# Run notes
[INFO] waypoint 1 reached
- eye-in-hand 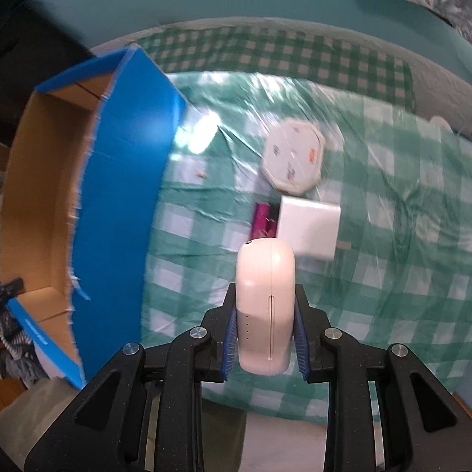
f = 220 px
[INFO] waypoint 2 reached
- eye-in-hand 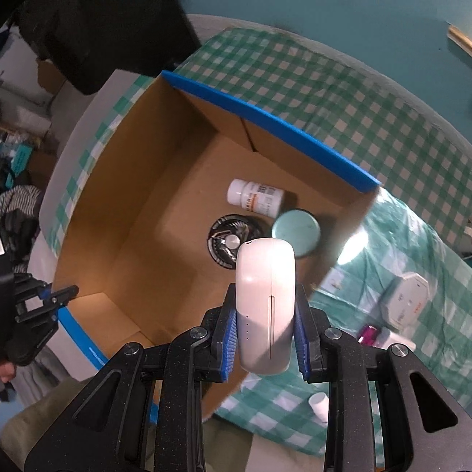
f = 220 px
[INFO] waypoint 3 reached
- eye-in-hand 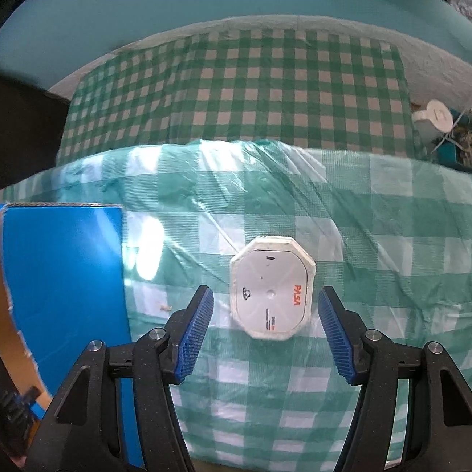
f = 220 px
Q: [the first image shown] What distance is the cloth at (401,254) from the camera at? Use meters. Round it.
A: Approximately 0.20 meters
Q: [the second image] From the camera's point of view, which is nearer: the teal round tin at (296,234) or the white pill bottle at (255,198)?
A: The teal round tin
